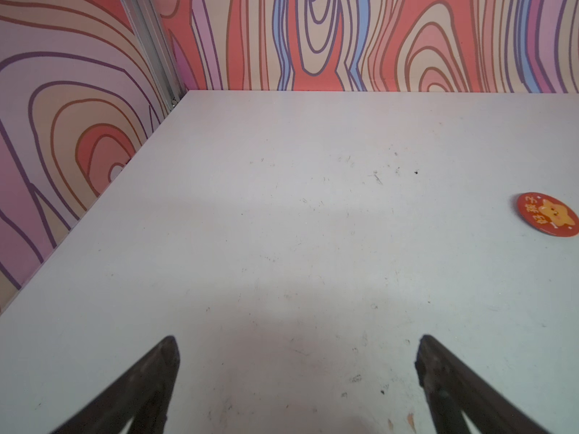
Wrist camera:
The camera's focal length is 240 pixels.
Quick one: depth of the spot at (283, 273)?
205 mm.

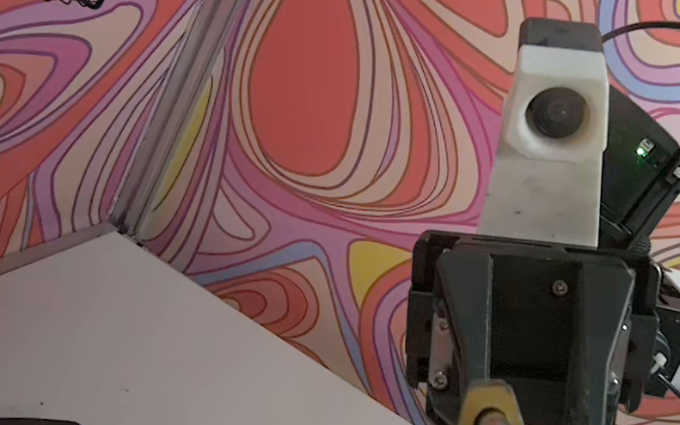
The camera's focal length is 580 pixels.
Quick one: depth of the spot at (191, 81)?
855 mm.

